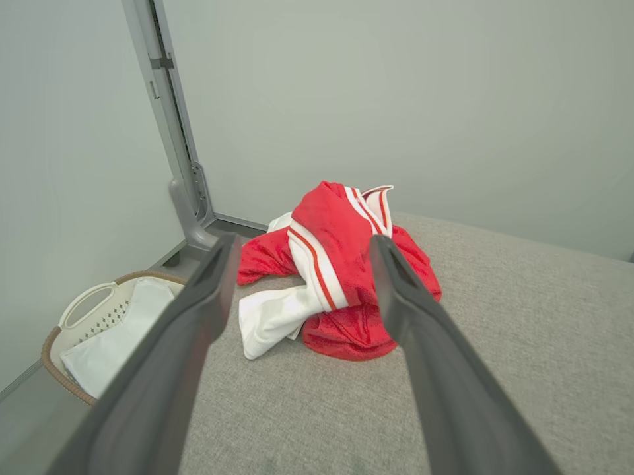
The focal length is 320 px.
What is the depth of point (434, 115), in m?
0.551
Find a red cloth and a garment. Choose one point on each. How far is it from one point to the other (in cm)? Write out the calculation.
Red cloth: pixel (343, 332), depth ≈ 22.8 cm
Garment: pixel (314, 243), depth ≈ 24.9 cm
Difference across the image ≈ 6.6 cm
Depth difference = 24.9 - 22.8 = 2.1 cm
Total distance = sqrt(difference across the image^2 + depth difference^2) = sqrt(6.6^2 + 2.1^2) = 6.9 cm
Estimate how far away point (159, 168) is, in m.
0.728
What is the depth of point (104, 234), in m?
0.629
